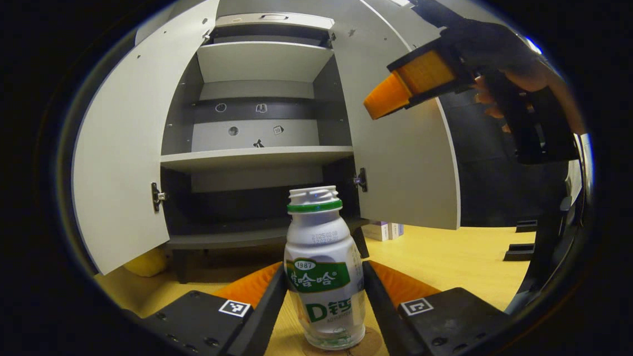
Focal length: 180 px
Under 17 centimeters from the camera, the bottle at (324, 272)? (yes/no) yes
Under 69 centimeters from the camera, the table at (459, 255)? (yes/no) yes
Under 26 centimeters from the camera, the cabinet at (258, 154)? (yes/no) no
Under 100 centimeters from the camera, the spot at (272, 174)? (yes/no) yes
Under 40 centimeters from the camera, the spot at (262, 72)? (yes/no) no
Under 90 centimeters from the camera, the spot at (352, 229)? (yes/no) yes
How far back from the lens is the spot at (450, 155)? about 20.0 centimeters
Could you tell me how far apart the table at (459, 255) and the bottle at (324, 272) really are? about 44.6 centimeters
